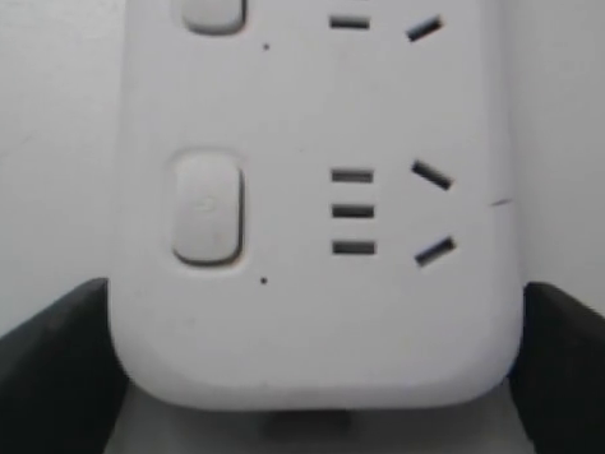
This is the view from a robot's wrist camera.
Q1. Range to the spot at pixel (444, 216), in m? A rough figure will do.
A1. 0.11 m

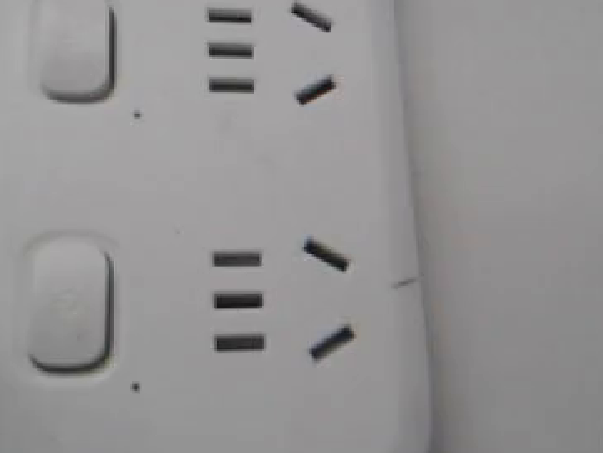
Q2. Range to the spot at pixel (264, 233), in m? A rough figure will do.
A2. 0.13 m

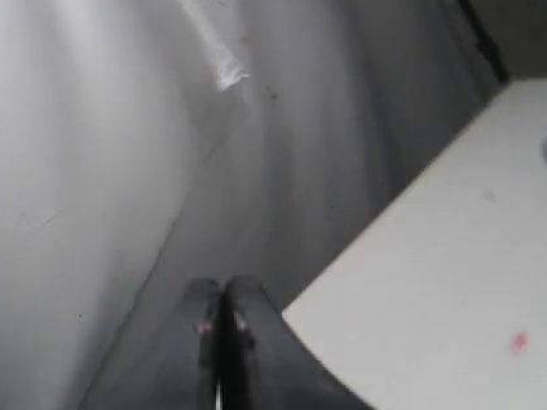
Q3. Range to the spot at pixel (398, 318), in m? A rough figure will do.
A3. 0.76 m

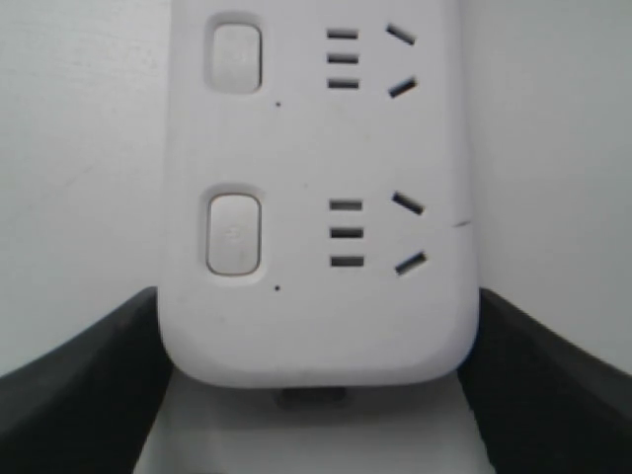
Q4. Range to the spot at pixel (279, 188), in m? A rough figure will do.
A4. 0.11 m

